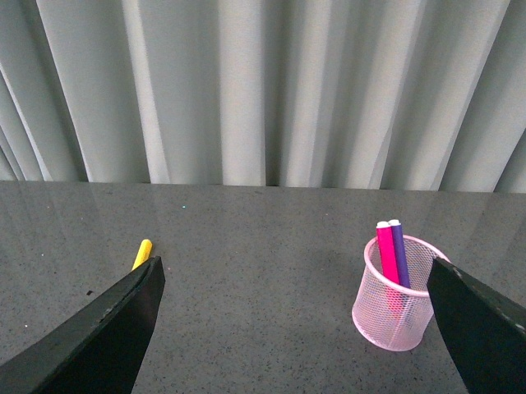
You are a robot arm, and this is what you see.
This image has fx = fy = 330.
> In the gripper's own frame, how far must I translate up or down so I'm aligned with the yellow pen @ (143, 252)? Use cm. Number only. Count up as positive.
-22.2
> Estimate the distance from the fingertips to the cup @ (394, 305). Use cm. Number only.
26.4
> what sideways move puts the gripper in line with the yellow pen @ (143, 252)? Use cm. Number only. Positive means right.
-17.6
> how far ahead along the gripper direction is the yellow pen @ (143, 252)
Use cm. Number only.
28.5
